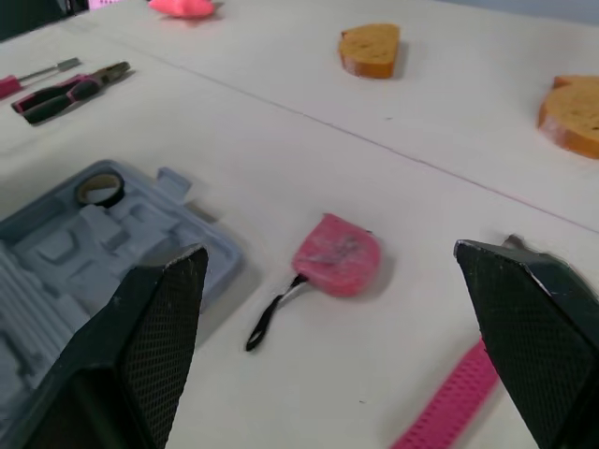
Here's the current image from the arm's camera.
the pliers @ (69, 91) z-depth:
47.2 centimeters
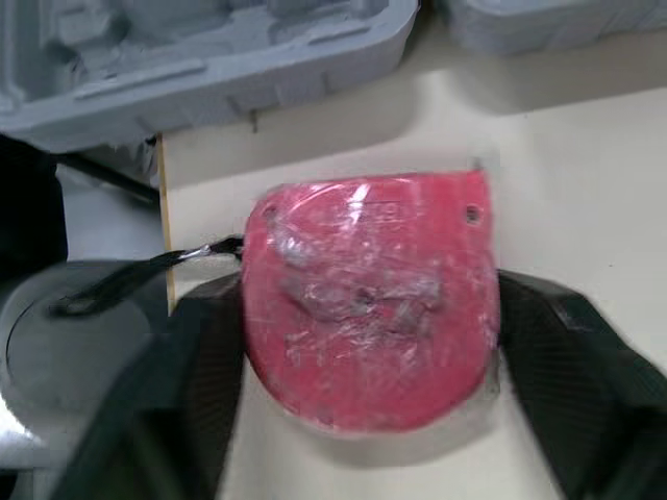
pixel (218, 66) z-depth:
9.9 centimeters
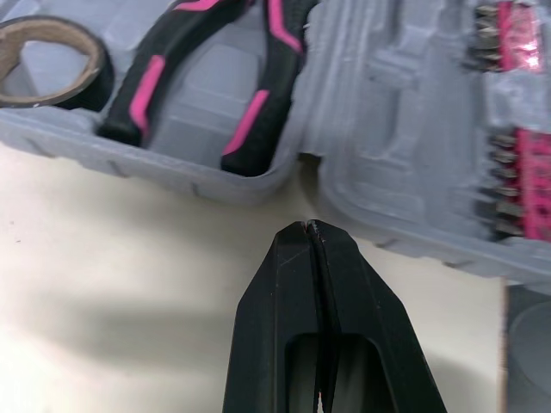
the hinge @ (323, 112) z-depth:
11.0 centimeters
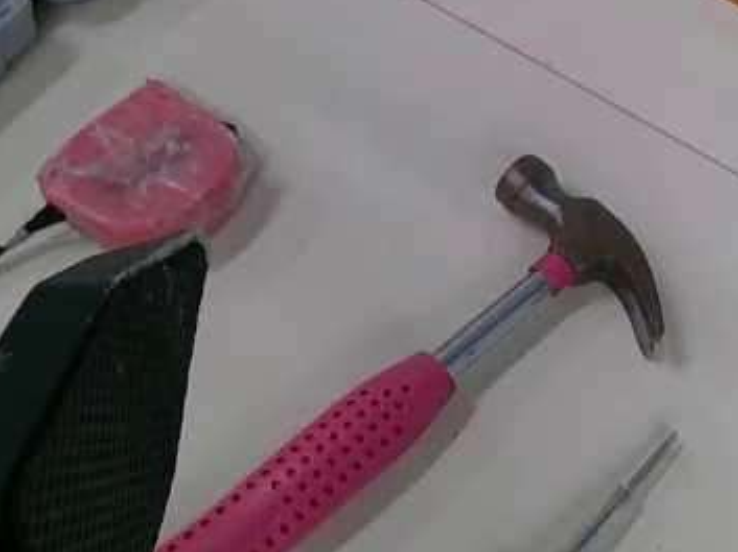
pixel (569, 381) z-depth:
23.8 centimeters
